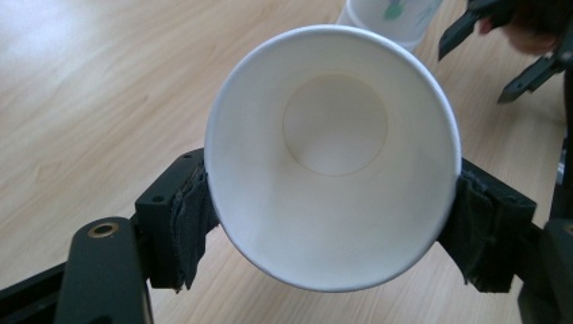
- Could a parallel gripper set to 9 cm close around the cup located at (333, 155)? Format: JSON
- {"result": true}
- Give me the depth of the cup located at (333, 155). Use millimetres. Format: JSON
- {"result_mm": 125}
